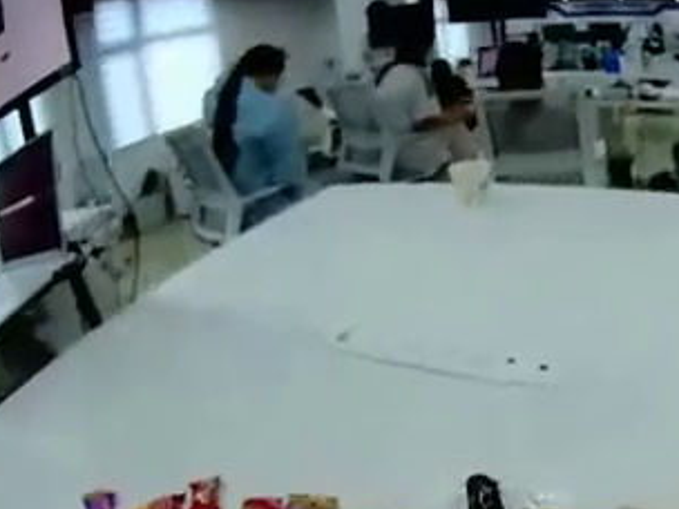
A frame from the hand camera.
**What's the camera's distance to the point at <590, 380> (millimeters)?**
Approximately 366 mm.

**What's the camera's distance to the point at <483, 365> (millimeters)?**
Approximately 430 mm.

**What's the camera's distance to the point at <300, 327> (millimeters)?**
Approximately 592 mm.

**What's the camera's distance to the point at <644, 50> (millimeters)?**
Approximately 4500 mm.

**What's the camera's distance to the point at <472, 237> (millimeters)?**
Approximately 729 mm.

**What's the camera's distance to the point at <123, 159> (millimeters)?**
Approximately 4679 mm.

